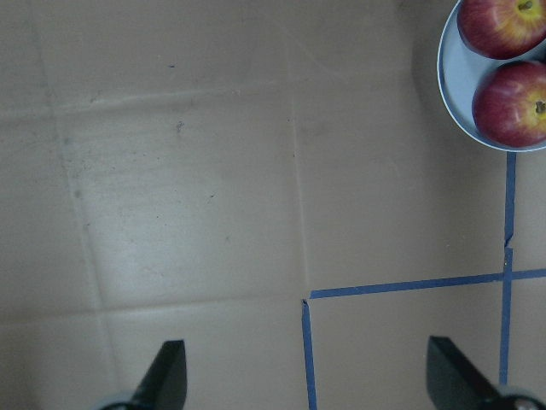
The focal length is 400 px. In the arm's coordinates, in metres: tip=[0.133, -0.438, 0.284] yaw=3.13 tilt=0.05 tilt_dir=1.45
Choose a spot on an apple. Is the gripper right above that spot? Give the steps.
Apple: at (508, 102)
Going straight down, the gripper lands at: (288, 217)
Error right in the image ≈ 0.195 m
Error up in the image ≈ 0.113 m
Image right, in the arm's axes = (cos(yaw), sin(yaw)) = (cos(3.13), sin(3.13)) = (-1.000, 0.012)
Image up, in the arm's axes = (-sin(yaw), cos(yaw)) = (-0.012, -1.000)
Move = error right · image right + error up · image up = 0.195 · (-1.000, 0.012) + 0.113 · (-0.012, -1.000) = (-0.196, -0.111) m
Target = tip + move = (0.133, -0.438) + (-0.196, -0.111) = (-0.063, -0.549) m
Distance to move = √((-0.196)² + (-0.111)²) = 0.225 m
Lined up (within 0.02 m)? 0.225 ≥ 0.02, so no
